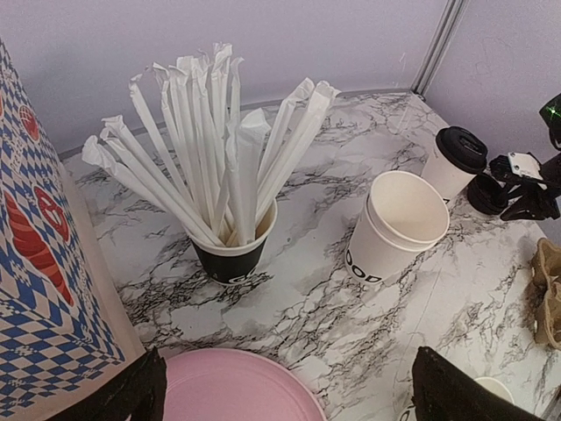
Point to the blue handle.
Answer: I'd need a view that shows the blue handle, and this one doesn't.
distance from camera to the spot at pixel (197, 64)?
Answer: Approximately 17.8 centimetres.
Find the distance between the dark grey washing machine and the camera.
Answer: I can't find the dark grey washing machine in this picture.
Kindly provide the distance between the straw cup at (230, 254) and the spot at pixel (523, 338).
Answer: Approximately 44.2 centimetres.
